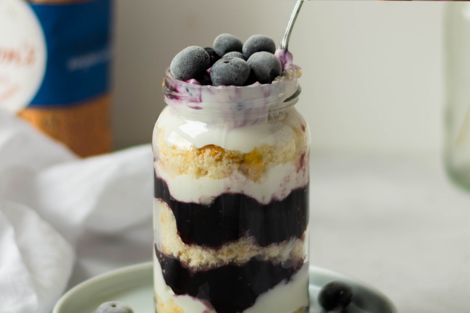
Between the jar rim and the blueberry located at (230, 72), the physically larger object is the jar rim.
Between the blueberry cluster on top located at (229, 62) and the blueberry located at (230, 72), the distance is 0.6 centimeters.
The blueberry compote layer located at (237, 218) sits 35.6 centimeters from the camera.
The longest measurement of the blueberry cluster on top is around 4.7 centimeters.
